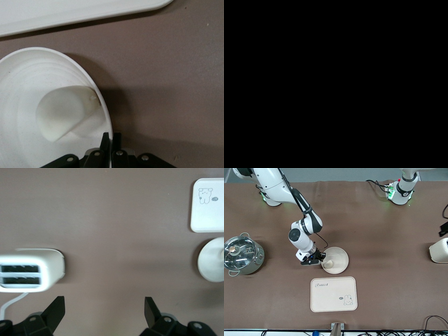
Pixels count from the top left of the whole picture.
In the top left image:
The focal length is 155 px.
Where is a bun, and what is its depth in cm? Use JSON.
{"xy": [63, 112], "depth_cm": 15.6}
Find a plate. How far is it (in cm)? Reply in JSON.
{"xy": [17, 108], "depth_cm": 20.4}
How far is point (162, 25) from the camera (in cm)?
15.6
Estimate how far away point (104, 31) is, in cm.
17.3
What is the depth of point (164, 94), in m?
0.157
